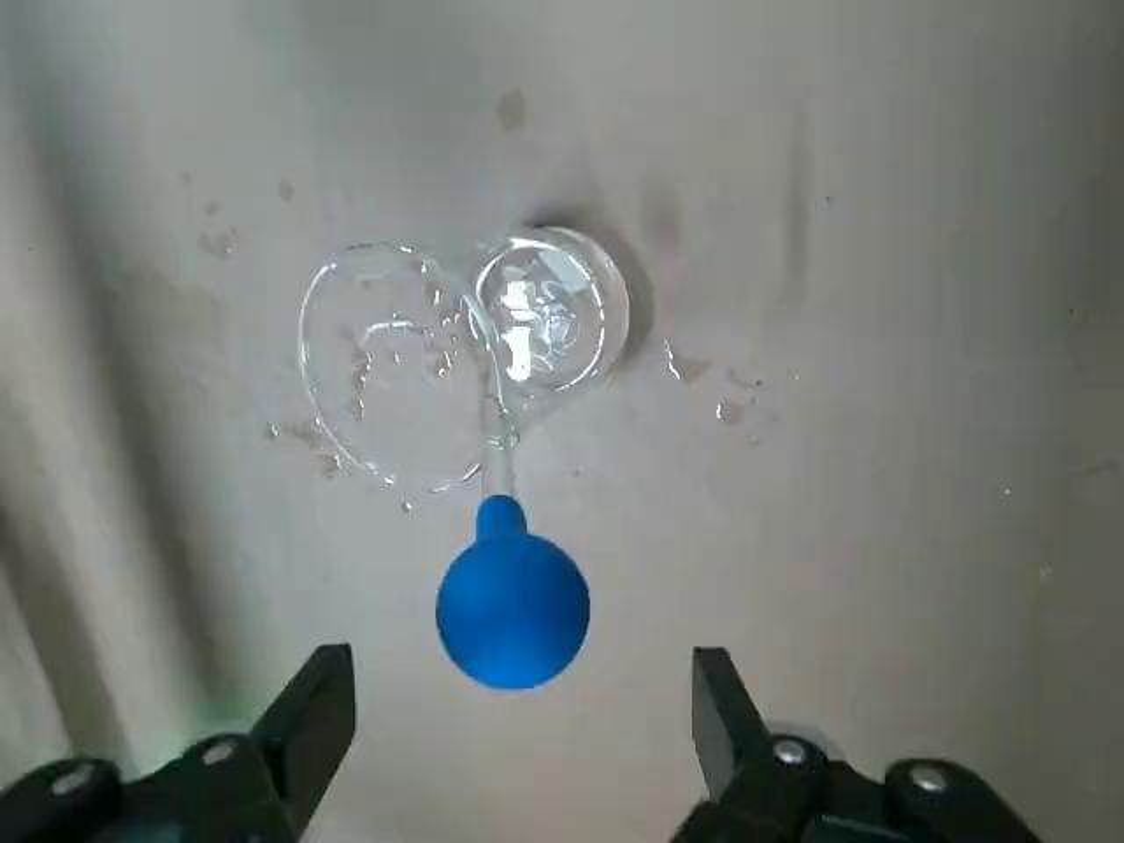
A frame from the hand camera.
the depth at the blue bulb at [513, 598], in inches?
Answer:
Approximately 5.6 inches.
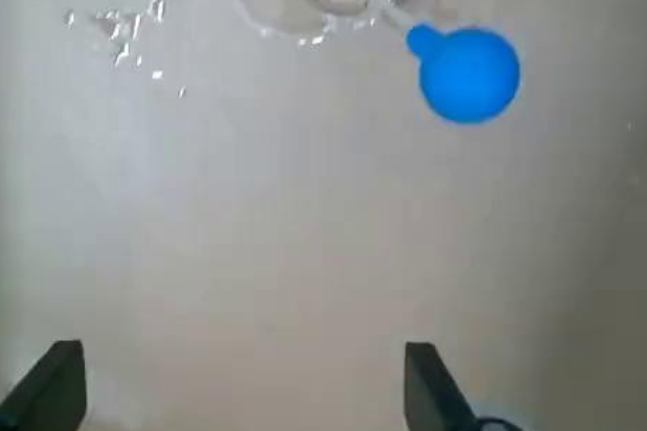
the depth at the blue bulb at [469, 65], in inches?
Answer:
Approximately 7.3 inches.
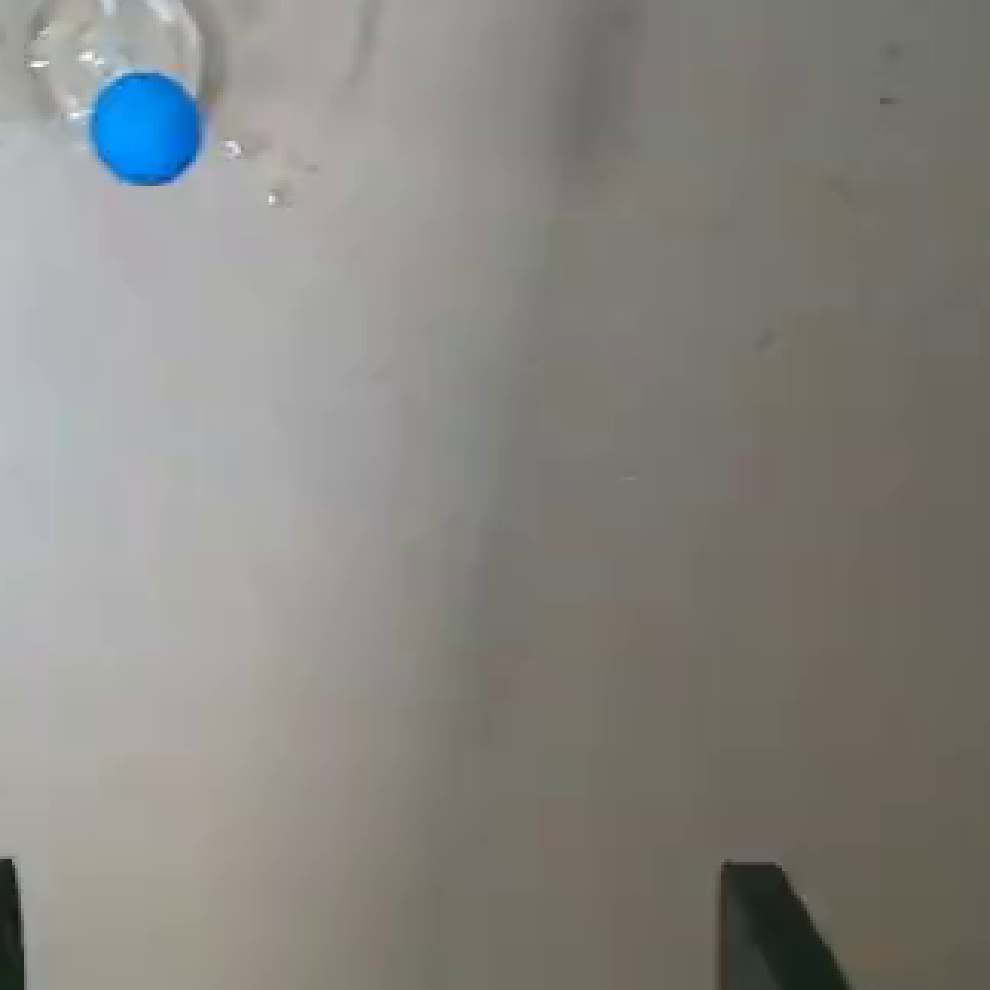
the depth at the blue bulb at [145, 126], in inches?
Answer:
Approximately 13.9 inches.
